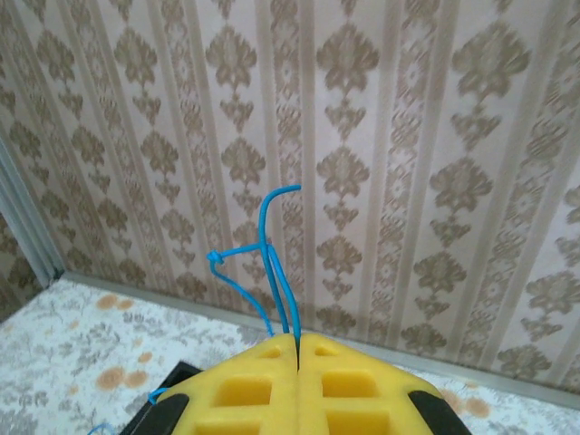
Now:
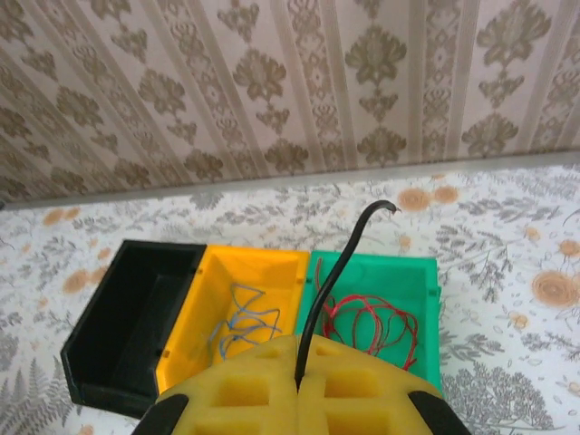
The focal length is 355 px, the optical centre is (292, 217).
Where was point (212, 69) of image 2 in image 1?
[302, 237]
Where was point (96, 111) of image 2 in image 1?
[190, 233]
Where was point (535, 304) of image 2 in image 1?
out of view
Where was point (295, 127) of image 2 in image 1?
[353, 300]
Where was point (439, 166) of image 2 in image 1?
[472, 372]
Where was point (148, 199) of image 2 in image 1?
[198, 315]
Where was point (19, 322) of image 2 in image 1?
[44, 404]
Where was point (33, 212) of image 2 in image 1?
[90, 290]
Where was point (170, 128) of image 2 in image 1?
[245, 265]
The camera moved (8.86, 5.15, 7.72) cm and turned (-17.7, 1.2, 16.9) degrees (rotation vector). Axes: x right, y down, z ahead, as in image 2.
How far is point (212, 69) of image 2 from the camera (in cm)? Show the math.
Same point in image 1: (302, 237)
Lens distortion: small
Without the rotation = (302, 237) rotated by (17.7, -1.2, -16.9) degrees = (284, 124)
Disparity in x = 284 - 212 = 72 px
Pixels from centre = 284 - 292 = -8 px
Depth = (focal length * move right - pixels from centre * move ahead) / disparity = (355 * 8.86 - (-8) * 7.72) / 72 = (3145.3 - (-61.76)) / 72 = 3207.06 / 72 = 44.5 cm
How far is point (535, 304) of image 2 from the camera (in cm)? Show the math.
Same point in image 1: out of view, so can't triangulate
Depth by eye: about 35.2 cm
